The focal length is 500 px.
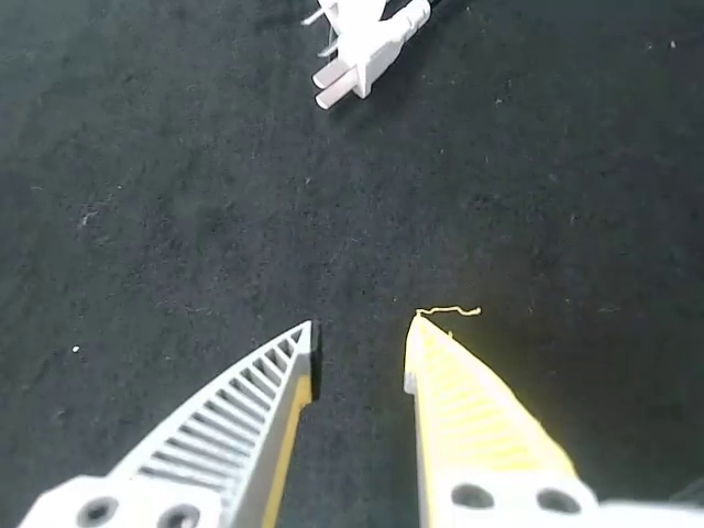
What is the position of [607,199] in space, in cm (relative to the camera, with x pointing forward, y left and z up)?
(15.6, -8.3, 1.8)

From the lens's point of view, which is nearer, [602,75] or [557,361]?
[557,361]

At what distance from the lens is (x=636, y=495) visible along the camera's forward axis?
5.14 inches

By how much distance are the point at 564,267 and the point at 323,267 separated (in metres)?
0.075

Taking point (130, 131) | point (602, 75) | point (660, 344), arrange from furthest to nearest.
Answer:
point (130, 131) > point (602, 75) > point (660, 344)

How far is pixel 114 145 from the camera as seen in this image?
7.99 inches

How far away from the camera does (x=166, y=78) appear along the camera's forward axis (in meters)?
0.208

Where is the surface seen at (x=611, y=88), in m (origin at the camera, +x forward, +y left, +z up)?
(0.167, -0.090, 0.056)

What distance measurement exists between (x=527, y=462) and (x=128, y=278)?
15.0 cm

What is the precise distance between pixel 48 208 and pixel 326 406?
5.40 inches

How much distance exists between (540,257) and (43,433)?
175mm

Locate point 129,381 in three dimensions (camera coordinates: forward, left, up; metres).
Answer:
(0.171, 0.072, -0.042)

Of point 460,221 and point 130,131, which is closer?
point 460,221

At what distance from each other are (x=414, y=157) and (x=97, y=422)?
0.460ft

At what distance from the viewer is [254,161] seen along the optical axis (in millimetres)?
187

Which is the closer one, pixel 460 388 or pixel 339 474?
pixel 460 388

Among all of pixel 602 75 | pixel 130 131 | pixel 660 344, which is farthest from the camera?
pixel 130 131

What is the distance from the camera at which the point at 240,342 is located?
16.7 cm

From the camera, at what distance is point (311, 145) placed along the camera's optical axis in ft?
0.603

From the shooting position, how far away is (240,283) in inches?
6.81

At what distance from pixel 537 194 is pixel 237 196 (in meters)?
0.104

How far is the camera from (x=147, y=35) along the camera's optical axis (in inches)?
8.59

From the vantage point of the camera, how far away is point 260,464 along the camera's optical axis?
8.7cm
